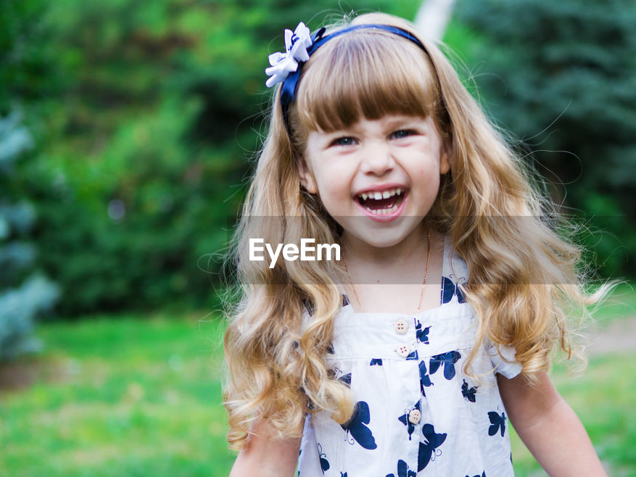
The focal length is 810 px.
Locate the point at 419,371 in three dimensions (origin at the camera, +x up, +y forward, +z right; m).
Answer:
(-0.25, 1.54, 0.19)

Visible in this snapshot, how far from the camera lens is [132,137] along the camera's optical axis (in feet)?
38.2

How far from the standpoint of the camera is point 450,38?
14855 mm

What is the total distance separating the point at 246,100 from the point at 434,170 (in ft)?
28.0

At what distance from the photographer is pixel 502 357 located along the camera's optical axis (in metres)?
1.59

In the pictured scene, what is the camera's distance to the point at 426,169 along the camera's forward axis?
1.52m

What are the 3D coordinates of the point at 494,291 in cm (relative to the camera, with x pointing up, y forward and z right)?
(-11, 162, 36)

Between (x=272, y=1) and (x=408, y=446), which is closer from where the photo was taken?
(x=408, y=446)

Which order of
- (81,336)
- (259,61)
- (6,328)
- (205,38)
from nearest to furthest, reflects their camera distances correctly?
(6,328) → (81,336) → (259,61) → (205,38)

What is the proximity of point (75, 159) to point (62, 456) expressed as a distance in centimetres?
598

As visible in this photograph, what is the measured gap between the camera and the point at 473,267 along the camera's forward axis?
1.67 metres

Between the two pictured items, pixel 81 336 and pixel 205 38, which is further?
pixel 205 38

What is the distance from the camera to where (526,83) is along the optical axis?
32.4 feet

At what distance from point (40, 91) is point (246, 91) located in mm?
2891

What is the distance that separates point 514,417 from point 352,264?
1.55 feet

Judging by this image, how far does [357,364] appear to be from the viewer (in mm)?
1565

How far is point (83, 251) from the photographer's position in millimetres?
9704

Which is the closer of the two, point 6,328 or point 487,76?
point 6,328

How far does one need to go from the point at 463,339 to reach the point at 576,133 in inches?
351

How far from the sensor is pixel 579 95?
954 centimetres

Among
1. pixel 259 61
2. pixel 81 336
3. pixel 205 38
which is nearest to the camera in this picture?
pixel 81 336

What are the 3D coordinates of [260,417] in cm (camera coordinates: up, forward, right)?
(-35, 159, -11)

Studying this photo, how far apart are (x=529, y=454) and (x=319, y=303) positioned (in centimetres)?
256
